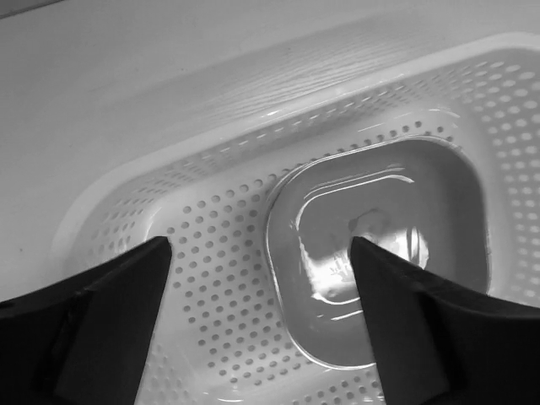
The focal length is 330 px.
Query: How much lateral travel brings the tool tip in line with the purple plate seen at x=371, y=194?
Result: 3.0 inches to the right
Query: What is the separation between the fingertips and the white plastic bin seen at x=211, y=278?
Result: Approximately 5.1 inches
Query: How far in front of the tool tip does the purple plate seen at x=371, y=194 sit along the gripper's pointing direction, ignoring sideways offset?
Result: Approximately 2.9 inches
